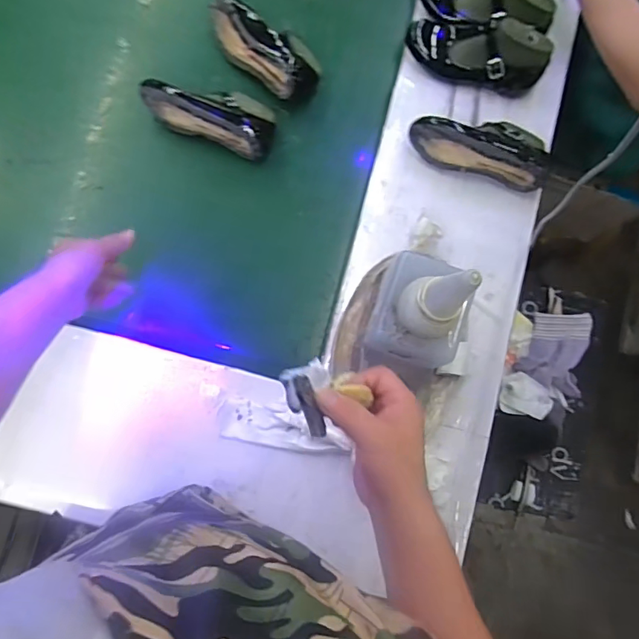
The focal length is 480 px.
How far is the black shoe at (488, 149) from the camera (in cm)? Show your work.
Opposite edges: (410, 125), (550, 167)
True size parallel to the image plane ≈ 20.5 cm
Apparent size = √((550 − 410)² + (167 − 125)²) = 146 px
Distance = focal length × true size / apparent size = 480 × 20.5 / 146 = 67.4 cm
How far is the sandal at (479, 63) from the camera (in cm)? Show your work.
Opposite edges: (406, 33), (547, 66)
True size parallel to the image plane ≈ 21.1 cm
Apparent size = √((547 − 406)² + (66 − 33)²) = 145 px
Distance = focal length × true size / apparent size = 480 × 21.1 / 145 = 69.8 cm
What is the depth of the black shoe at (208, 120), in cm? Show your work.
Opposite edges: (139, 86), (274, 138)
True size parallel to the image plane ≈ 21.8 cm
Apparent size = √((274 − 139)² + (138 − 86)²) = 145 px
Distance = focal length × true size / apparent size = 480 × 21.8 / 145 = 72.2 cm
